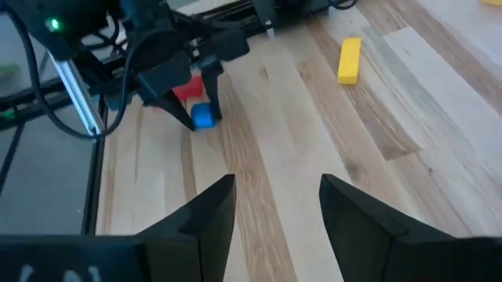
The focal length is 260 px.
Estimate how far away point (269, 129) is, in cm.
33.8
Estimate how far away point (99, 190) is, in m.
0.36
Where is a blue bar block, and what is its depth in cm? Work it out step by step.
Position in the image: (201, 113)
Edges: (198, 103), (205, 128)
Size in the image = sqrt((205 - 198)^2 + (128 - 103)^2) = 26 px
Actual size: about 3.8 cm
Depth = focal length * actual size / size in the image = 260 * 3.8 / 26 = 38.0 cm
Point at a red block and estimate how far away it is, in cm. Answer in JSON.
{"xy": [187, 91], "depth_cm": 40.0}
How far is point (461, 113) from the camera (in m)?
0.29
